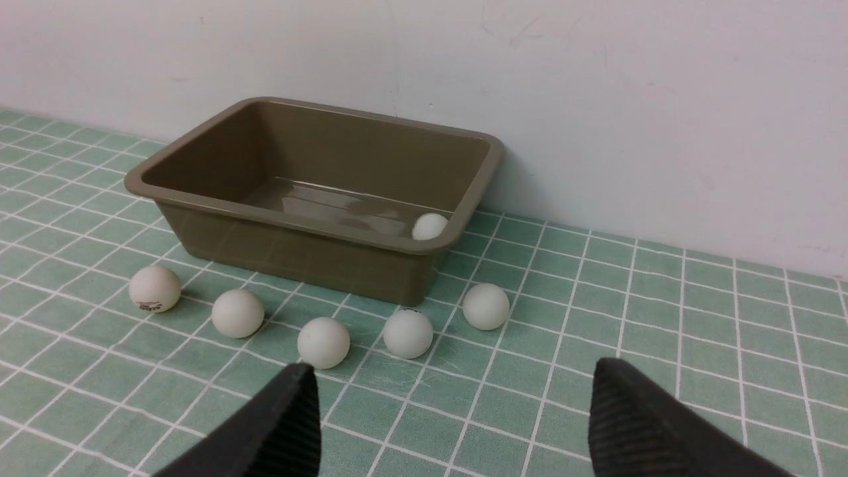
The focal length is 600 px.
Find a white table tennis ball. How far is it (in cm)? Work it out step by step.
Pixel: (325, 336)
Opposite edges: (297, 343), (349, 343)
Span in pixels = 349 − 297 = 52 px
Real span ≈ 3.9 cm
Distance from the camera = focal length × real span ÷ span in pixels = 600 × 3.9 ÷ 52 = 45.0 cm
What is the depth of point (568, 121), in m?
0.604
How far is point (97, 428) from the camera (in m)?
0.423
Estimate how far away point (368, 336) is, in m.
0.508
